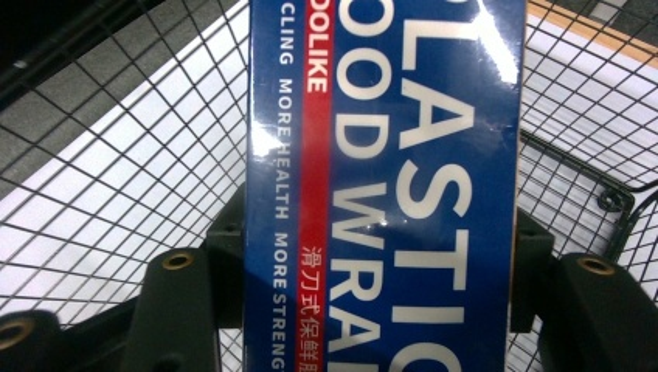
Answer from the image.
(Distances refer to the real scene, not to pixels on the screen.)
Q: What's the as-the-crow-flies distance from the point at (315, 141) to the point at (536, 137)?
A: Approximately 9.3 inches.
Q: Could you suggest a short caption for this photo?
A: A black gripper holds a blue box of plastic food wrap above a black wire mesh basket.
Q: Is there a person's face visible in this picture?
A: No, there isn't.
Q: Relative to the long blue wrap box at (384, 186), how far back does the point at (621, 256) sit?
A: Approximately 6.1 inches.
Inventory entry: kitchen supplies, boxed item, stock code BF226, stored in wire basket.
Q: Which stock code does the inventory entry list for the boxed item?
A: The inventory entry lists the stock code BF226.
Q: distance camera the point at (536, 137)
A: Approximately 9.4 inches.
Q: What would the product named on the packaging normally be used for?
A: It is normally used to cover or wrap food to keep it fresh.
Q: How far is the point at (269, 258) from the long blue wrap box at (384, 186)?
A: Approximately 0.9 inches.
